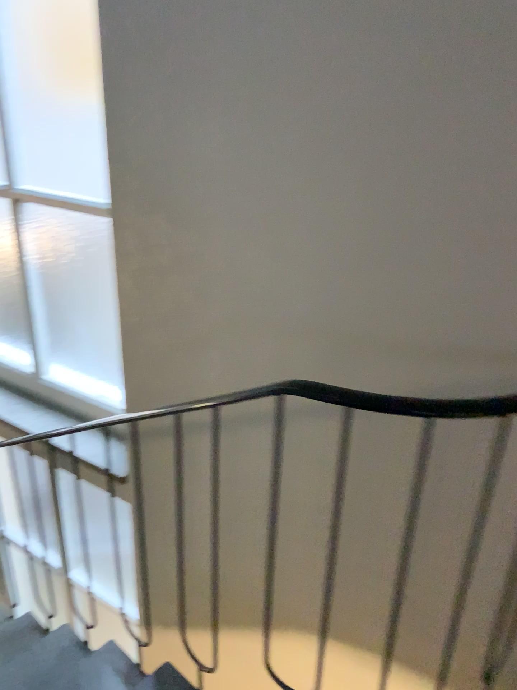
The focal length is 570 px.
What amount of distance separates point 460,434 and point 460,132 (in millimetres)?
679

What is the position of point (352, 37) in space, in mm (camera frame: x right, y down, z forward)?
(202, -633, 1208)

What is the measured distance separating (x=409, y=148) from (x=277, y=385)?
0.59m

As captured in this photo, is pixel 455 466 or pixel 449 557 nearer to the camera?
pixel 455 466

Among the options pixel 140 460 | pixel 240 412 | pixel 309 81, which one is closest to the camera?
pixel 309 81

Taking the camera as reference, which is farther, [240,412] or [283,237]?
[240,412]

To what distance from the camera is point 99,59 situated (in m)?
1.63

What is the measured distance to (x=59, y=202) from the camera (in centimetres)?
228

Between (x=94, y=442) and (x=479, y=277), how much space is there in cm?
182

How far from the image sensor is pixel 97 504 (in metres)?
2.96

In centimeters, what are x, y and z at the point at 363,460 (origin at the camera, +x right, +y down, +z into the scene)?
(28, 33, 153)

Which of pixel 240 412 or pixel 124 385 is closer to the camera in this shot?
pixel 240 412

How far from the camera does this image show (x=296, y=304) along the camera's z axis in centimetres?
151

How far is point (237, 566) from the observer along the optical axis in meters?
2.00

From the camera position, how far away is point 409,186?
1.24m

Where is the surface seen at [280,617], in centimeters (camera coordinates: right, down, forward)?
(8, 95, 194)

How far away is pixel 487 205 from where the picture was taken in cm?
117

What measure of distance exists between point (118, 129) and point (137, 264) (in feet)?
1.31

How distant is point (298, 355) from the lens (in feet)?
5.11

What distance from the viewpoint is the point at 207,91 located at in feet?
4.77

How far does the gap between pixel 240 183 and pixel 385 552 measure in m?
1.10

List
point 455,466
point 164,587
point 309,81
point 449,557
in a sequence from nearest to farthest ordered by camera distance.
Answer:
point 309,81, point 455,466, point 449,557, point 164,587

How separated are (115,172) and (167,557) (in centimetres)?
142
